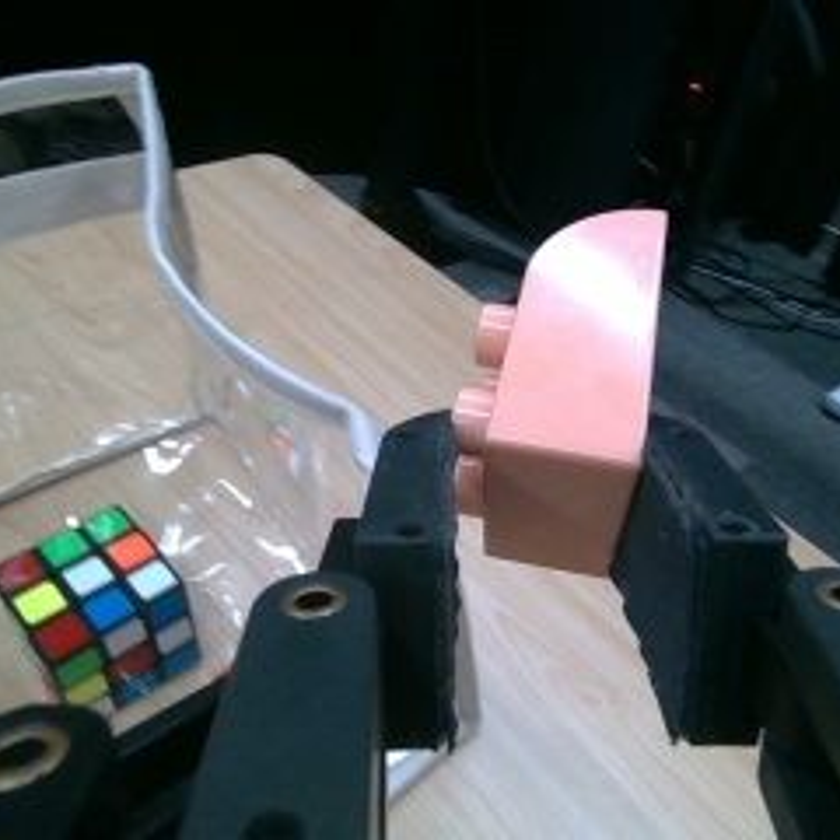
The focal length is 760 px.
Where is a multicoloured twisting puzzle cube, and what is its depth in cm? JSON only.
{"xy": [92, 589], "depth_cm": 29.4}
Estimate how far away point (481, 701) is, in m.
0.349
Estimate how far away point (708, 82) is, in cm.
178.3
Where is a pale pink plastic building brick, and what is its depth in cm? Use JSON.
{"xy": [551, 425], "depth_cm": 9.3}
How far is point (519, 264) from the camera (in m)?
1.819
